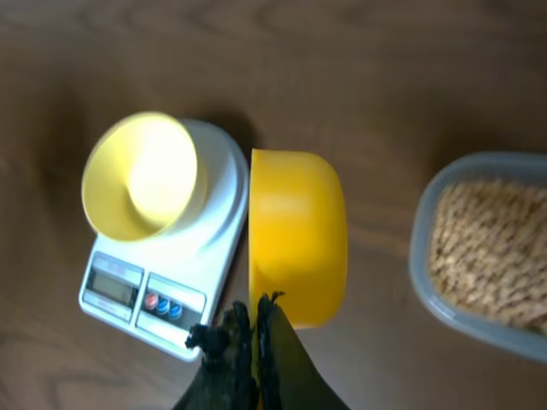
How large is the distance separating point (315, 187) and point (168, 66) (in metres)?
0.398

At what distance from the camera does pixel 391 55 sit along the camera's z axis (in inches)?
14.82

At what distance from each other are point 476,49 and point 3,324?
58.7 centimetres

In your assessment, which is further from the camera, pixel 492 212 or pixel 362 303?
pixel 362 303

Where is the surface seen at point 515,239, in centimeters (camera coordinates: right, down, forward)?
(16.1, 2.3, 26.0)

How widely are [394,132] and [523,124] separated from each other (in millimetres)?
102

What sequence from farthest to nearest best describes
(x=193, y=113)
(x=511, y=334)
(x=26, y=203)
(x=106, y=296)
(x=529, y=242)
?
(x=26, y=203) > (x=193, y=113) > (x=106, y=296) > (x=529, y=242) > (x=511, y=334)

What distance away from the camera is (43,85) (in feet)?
1.645

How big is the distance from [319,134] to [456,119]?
122mm

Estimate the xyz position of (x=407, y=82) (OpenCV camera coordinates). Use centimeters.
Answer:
(12.8, -11.8, 36.5)

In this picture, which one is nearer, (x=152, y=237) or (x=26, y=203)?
(x=152, y=237)

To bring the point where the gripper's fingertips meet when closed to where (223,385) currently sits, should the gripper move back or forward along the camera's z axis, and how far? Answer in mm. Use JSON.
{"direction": "back", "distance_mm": 32}

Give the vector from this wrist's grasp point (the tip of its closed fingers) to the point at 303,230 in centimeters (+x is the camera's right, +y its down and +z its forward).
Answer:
(1.7, -2.7, 1.7)

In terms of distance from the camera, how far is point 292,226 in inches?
4.39

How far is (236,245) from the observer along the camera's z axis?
14.29 inches

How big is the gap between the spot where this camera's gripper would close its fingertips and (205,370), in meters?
0.028

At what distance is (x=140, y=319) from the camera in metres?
0.352

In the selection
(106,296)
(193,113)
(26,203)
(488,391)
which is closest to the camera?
(488,391)

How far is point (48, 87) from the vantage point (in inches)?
19.59

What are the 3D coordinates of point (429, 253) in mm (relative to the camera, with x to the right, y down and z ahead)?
(108, 34, 268)

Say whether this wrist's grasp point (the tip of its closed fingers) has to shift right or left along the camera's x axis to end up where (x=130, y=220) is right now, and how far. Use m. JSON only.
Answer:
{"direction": "left", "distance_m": 0.130}

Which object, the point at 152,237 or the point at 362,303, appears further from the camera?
the point at 362,303

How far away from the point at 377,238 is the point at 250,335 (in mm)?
270

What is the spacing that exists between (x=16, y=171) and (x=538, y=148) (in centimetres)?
58.6

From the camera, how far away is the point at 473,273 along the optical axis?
0.258m

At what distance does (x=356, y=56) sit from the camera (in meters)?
0.386

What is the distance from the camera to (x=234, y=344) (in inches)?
3.01
